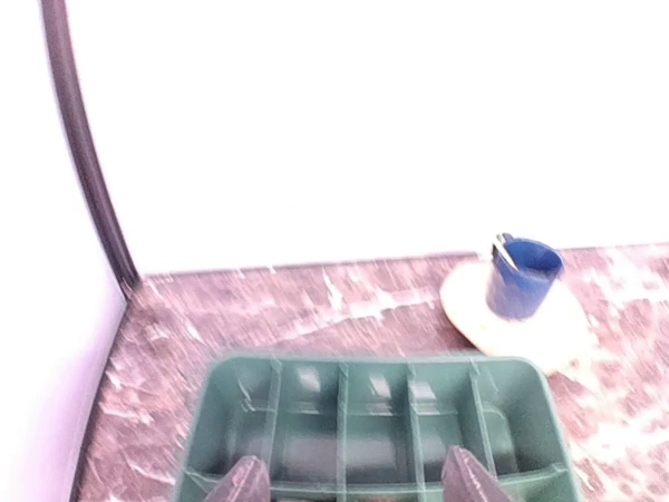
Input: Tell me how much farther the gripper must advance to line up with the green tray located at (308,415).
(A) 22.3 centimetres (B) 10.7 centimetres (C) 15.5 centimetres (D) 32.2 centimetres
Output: A
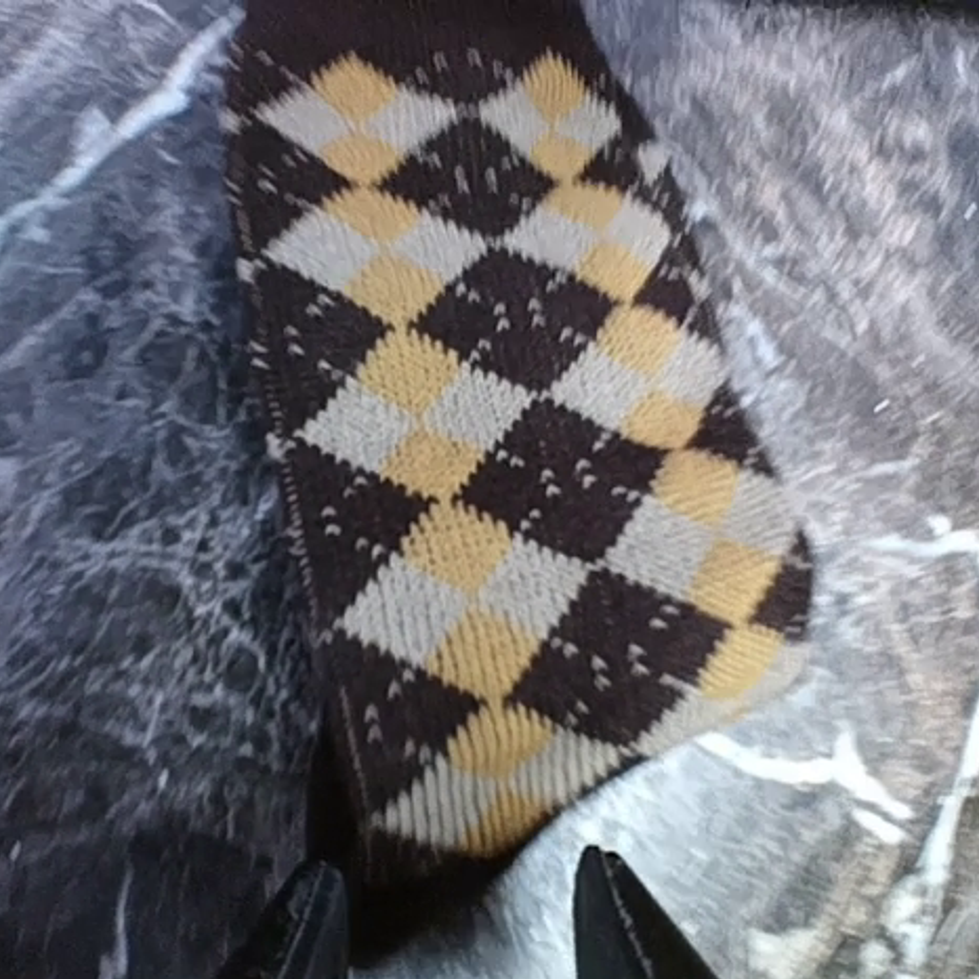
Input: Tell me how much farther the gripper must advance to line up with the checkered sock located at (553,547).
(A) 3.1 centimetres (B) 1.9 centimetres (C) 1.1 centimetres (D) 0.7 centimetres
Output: A
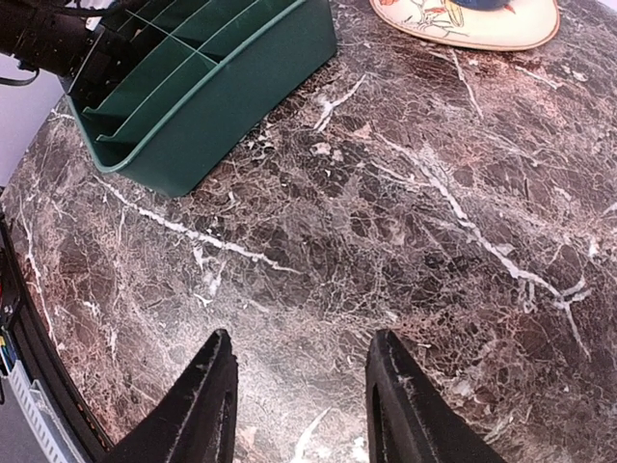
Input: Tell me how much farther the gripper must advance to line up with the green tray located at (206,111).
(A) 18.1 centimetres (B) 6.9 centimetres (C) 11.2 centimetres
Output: A
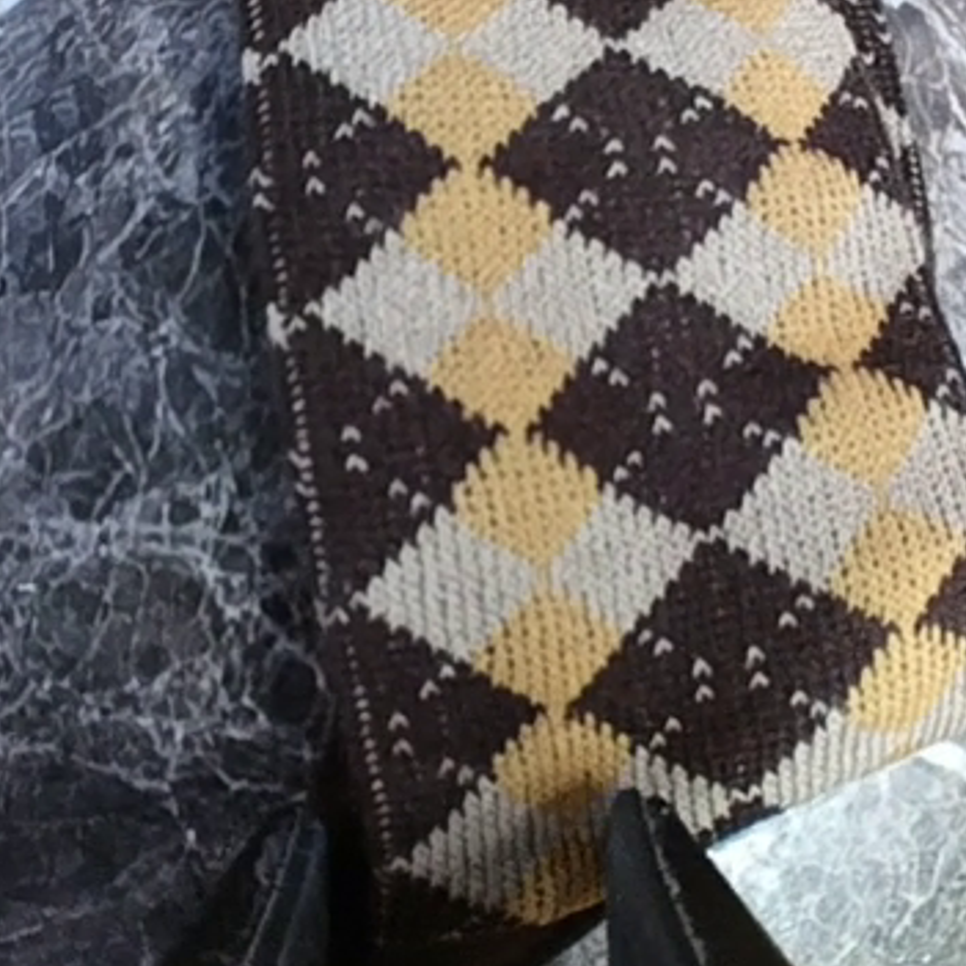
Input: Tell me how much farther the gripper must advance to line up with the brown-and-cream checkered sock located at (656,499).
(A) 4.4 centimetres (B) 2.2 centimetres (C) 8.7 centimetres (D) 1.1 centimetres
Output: B
